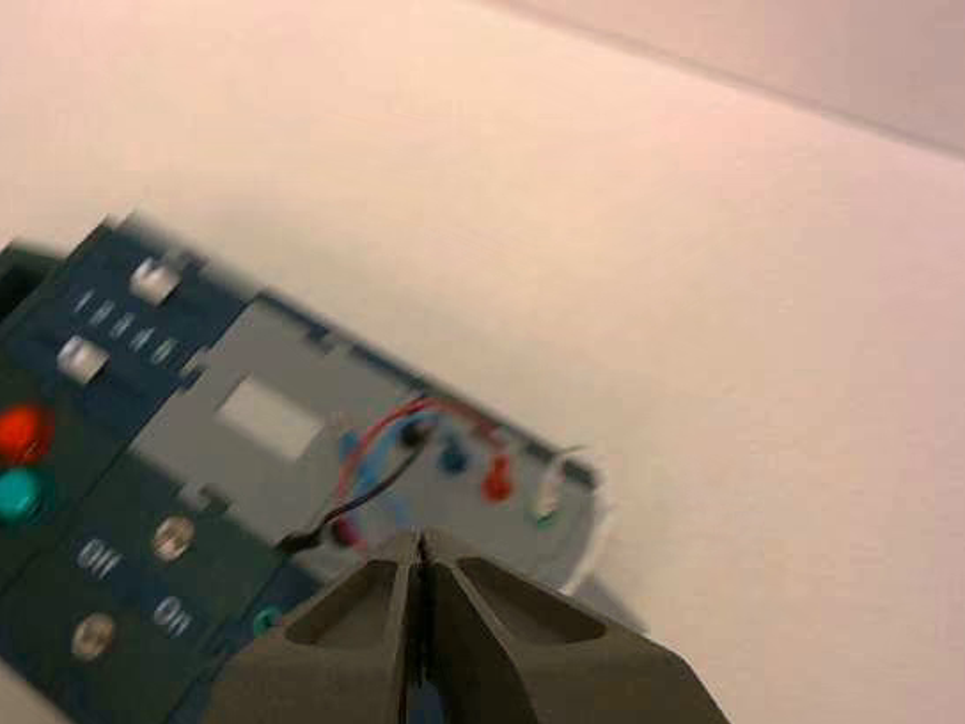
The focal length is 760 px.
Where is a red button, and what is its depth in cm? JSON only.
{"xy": [22, 432], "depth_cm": 36.3}
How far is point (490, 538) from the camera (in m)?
0.333
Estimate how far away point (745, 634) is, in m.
0.391
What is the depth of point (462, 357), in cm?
47.4
